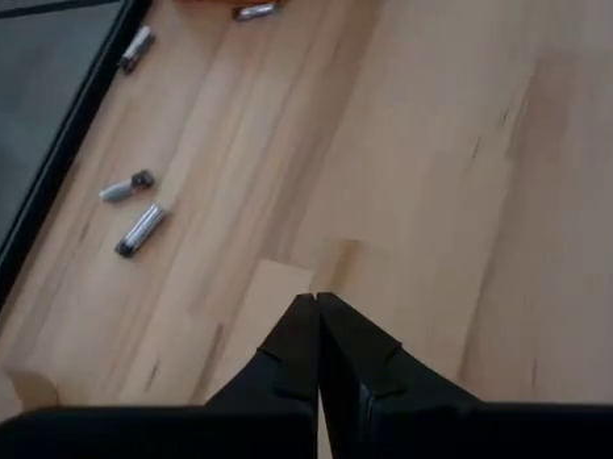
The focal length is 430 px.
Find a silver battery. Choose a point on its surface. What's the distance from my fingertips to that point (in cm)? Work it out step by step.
Where the fingertips would meet: pixel (309, 315), depth ~ 11.0 cm
Silver battery: pixel (154, 215), depth ~ 33.5 cm
Forward = object depth - fingertip depth = 33.5 - 11.0 = 22.5 cm
Right of the fingertips ~ -10.1 cm
Down from the fingertips ~ -3.9 cm
Distance = sqrt(forward**2 + right**2 + down**2) = sqrt(22.5**2 + (-10.1)**2 + (-3.9)**2) = 25.0 cm
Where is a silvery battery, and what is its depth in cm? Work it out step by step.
Pixel: (145, 38)
Edges: (123, 67), (151, 29)
Apparent size = sqrt((151 - 123)**2 + (67 - 29)**2) = 47 px
True size ~ 4.8 cm
Depth = focal length * true size / apparent size = 430 * 4.8 / 47 = 43.9 cm
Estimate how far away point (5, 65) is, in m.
2.529
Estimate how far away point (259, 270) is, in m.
0.285
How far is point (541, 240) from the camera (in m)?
0.216
